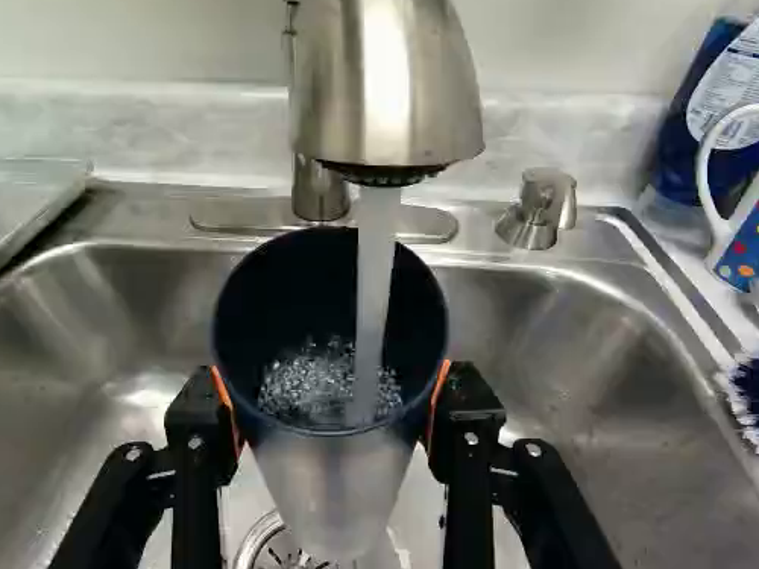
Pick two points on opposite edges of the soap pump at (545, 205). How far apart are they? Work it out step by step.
Physical span ≈ 7.1 cm
Endpoints: (521, 248), (563, 173)
Apparent span = √((563 − 521)² + (248 − 173)²) = 86 px
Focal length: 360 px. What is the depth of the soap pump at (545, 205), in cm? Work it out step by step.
Depth = focal length × physical span ÷ apparent span = 360 × 7.1 ÷ 86 = 29.7 cm
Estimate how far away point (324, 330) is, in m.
0.17
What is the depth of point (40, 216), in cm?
33.1
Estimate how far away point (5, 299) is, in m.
0.30
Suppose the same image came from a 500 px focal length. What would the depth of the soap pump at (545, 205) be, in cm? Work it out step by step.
Depth = focal length × physical span ÷ apparent span = 500 × 7.1 ÷ 86 = 41.3 cm
